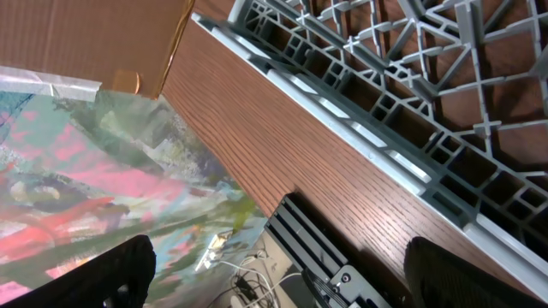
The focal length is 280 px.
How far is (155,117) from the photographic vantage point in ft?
1.963

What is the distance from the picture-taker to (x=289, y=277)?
145.4 centimetres

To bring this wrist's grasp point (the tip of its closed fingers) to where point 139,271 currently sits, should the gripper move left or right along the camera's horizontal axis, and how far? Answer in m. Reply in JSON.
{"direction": "left", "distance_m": 0.043}

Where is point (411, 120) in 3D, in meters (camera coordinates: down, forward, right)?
(-0.033, 0.263, 0.128)

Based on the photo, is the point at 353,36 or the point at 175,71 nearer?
the point at 353,36

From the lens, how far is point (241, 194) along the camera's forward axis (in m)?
1.064

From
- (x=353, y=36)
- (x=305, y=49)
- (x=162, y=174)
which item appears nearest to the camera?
(x=353, y=36)

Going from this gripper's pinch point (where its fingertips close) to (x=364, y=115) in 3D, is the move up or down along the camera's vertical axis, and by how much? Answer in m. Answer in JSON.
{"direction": "up", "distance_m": 0.073}

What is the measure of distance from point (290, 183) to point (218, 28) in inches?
7.94

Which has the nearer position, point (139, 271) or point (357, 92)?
point (139, 271)

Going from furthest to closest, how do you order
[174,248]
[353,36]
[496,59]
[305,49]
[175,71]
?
1. [174,248]
2. [175,71]
3. [305,49]
4. [353,36]
5. [496,59]

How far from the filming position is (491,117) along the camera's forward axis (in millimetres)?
227

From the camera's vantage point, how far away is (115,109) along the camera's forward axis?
1.736 feet

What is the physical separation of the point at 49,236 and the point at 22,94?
370mm

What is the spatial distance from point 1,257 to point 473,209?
0.841 meters

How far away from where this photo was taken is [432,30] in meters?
0.242

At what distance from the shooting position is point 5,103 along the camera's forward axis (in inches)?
16.41

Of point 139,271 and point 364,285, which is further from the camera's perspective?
point 364,285

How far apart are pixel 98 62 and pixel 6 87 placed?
125mm

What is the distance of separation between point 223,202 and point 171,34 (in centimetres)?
64.8

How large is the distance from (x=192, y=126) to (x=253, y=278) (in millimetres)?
1356

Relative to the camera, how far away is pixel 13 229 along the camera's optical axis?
0.561m

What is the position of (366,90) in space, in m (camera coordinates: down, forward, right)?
(-0.067, 0.289, 0.094)

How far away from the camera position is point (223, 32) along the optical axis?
11.72 inches

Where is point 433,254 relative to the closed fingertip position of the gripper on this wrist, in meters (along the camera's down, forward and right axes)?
(-0.005, -0.016, 0.046)

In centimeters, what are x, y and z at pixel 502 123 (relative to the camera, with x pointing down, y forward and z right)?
(-2.5, 22.3, 18.3)

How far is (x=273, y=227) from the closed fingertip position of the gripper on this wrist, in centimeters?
26.9
